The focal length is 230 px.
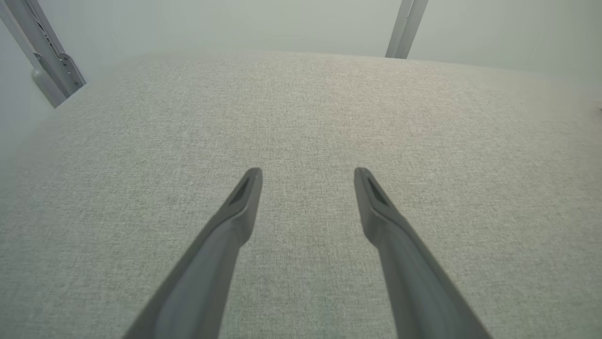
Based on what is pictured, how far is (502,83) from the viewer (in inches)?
14.06

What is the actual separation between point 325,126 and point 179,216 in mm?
155

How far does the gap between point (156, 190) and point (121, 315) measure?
0.08 m

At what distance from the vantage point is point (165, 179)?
0.605 ft

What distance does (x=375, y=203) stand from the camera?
79mm

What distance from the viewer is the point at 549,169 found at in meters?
0.22

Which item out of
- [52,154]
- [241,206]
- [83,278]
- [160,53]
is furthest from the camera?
[160,53]

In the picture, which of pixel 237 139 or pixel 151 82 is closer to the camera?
pixel 237 139

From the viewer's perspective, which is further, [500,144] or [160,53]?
[160,53]

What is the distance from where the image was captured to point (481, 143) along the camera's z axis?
0.774 ft

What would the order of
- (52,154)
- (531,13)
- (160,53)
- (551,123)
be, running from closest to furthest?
(52,154)
(551,123)
(160,53)
(531,13)

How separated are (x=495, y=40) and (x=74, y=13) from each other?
3.963ft

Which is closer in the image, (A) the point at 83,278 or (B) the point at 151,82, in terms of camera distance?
(A) the point at 83,278

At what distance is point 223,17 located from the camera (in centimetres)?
60.4

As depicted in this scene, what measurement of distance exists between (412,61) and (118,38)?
76.7cm

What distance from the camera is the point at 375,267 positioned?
0.498 feet

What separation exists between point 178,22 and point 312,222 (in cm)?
69.8

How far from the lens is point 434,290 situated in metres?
0.05

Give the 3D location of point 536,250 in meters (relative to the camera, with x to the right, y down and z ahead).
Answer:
(0.179, 0.067, 0.165)

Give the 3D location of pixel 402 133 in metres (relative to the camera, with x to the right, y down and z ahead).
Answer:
(0.106, -0.031, 0.239)

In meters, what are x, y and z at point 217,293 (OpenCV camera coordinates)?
(-0.024, 0.038, 0.066)

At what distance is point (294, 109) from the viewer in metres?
0.26

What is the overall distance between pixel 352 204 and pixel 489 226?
10.8 cm
